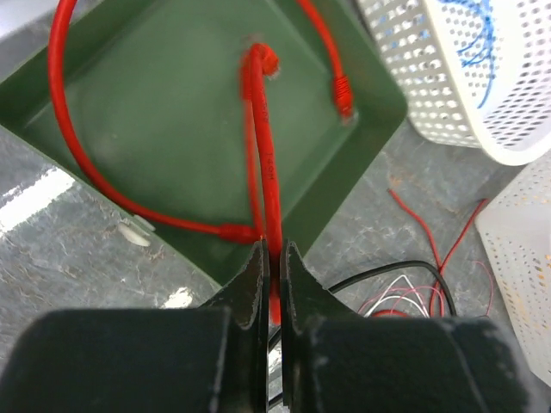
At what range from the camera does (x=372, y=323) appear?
0.033 metres

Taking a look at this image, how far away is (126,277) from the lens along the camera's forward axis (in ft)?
0.770

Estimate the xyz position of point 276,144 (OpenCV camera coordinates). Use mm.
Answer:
(-3, -51, 275)

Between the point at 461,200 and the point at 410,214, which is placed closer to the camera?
the point at 410,214

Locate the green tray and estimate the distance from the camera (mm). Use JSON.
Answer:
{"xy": [156, 113], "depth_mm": 231}

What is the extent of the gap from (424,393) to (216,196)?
0.776 feet

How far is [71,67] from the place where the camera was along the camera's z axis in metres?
0.202

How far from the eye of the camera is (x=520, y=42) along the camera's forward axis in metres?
0.381

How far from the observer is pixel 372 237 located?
0.331 metres

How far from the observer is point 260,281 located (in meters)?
0.097

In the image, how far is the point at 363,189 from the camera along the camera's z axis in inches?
12.63

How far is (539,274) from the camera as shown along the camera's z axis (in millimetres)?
335

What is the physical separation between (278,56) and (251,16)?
34 mm

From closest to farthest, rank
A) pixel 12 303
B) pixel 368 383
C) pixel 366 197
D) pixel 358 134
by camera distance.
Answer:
pixel 368 383 < pixel 12 303 < pixel 358 134 < pixel 366 197

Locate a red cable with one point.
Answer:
(265, 146)

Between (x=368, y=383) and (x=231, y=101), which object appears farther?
(x=231, y=101)

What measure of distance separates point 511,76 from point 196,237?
1.299 ft

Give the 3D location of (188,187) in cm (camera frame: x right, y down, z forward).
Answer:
(-6.7, -1.5, 24.6)

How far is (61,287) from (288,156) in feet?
0.617
